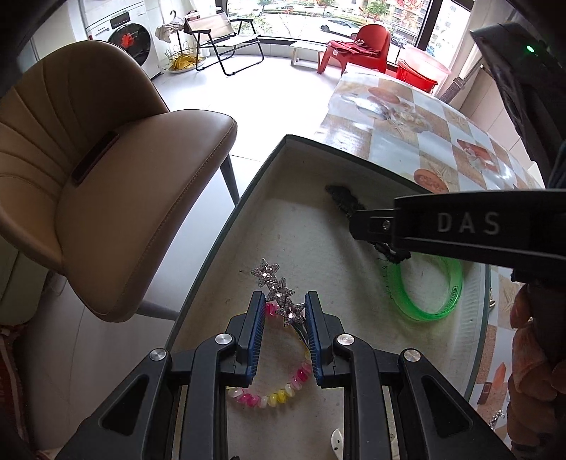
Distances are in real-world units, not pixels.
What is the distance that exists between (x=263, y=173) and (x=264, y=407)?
0.158 m

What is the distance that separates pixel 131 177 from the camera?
13.01 inches

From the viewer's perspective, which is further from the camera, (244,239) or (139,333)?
(139,333)

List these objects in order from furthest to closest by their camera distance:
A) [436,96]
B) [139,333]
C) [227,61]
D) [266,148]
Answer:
[227,61] > [436,96] > [266,148] > [139,333]

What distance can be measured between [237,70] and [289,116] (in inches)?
32.10

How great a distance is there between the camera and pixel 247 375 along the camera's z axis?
0.064 m

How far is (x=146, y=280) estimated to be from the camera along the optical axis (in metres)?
0.294

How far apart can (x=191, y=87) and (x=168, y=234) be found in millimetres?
1549

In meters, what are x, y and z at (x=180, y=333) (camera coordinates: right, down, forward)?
(-0.060, 0.052, 0.106)

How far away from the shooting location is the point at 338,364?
0.225ft

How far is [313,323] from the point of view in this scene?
9.1 centimetres

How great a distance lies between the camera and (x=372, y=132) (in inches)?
8.77

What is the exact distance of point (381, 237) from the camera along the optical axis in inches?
5.11

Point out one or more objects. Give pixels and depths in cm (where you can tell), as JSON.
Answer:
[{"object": "washing machine", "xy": [124, 35]}, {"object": "red bucket", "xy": [422, 73]}, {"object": "folding chair", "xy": [226, 32]}, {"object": "sparkly three-star hair clip", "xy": [279, 292], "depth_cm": 14.2}, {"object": "shallow grey-rimmed tray", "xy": [226, 226], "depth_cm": 13.0}, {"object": "translucent green bangle", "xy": [431, 293]}]

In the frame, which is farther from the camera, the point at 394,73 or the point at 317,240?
the point at 394,73

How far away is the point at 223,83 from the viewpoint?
122.6cm

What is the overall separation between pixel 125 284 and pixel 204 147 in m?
0.282

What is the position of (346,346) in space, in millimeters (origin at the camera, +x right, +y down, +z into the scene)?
(23, 39, 72)
